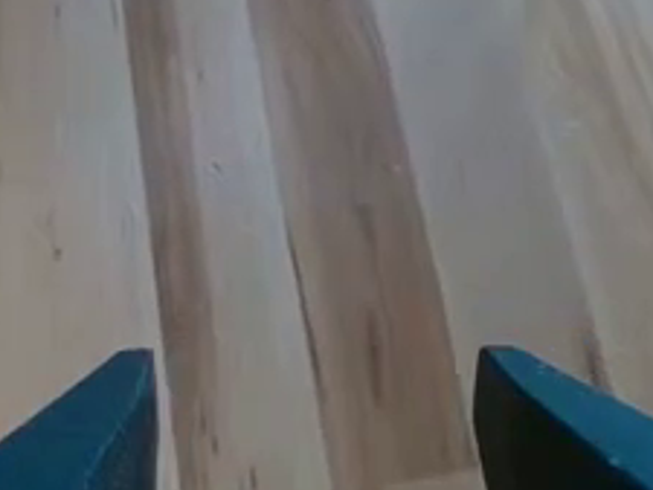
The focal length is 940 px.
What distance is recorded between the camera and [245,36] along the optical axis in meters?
0.325

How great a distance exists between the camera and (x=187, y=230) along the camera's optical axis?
30.1 centimetres

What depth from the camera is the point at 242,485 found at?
27.5 centimetres

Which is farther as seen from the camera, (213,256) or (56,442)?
(213,256)

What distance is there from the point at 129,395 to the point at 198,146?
22.8 centimetres

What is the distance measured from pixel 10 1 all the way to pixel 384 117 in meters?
0.141

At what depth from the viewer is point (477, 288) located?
0.297 m

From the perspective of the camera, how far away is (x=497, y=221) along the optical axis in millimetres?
304

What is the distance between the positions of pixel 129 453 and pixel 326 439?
201 millimetres

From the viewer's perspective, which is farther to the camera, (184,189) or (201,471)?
(184,189)

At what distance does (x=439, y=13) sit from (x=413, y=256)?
0.090m

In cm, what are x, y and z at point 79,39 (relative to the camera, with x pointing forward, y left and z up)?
(32.3, 8.8, 7.3)

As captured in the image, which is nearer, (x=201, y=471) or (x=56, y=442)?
(x=56, y=442)

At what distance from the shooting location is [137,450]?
0.087 meters

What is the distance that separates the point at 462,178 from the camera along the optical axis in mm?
309

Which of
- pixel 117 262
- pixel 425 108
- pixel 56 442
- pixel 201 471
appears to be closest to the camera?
pixel 56 442

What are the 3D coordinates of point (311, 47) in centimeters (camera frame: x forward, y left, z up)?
(32.4, 0.6, 6.8)

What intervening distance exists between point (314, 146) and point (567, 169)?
3.22 inches

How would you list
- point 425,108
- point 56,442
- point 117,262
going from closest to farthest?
point 56,442, point 117,262, point 425,108

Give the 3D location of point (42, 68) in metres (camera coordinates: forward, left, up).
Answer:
(0.319, 0.100, 0.062)

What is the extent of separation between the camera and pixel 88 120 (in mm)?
313

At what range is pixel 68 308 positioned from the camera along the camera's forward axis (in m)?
0.291

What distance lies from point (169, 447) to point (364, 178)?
10.5cm
